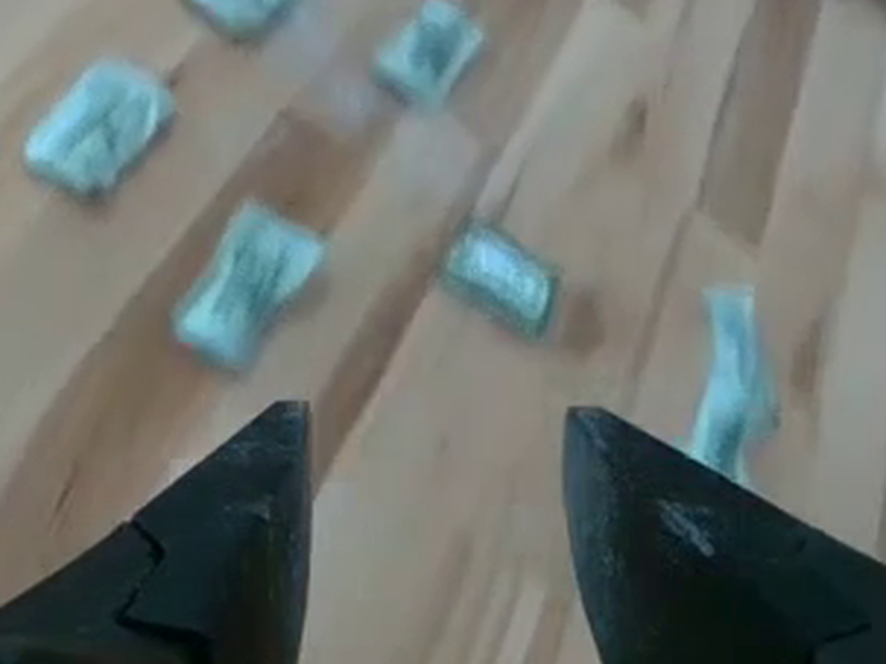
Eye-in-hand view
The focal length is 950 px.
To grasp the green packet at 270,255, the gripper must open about 1.2 inches.
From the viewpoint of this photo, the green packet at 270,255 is 13.6 inches away.
